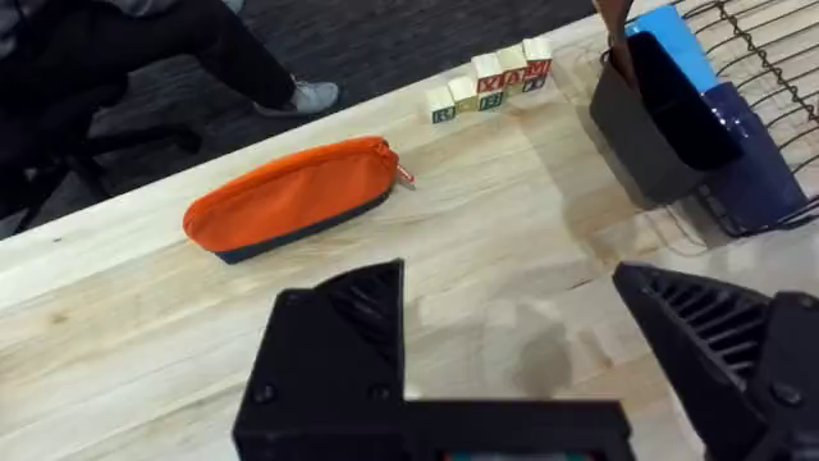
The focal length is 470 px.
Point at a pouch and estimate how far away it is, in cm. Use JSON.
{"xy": [296, 197], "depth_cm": 49.0}
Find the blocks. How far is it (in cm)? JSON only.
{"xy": [493, 82], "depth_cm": 54.6}
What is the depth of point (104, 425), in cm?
49.0
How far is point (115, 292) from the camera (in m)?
0.536
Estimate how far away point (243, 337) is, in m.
0.512
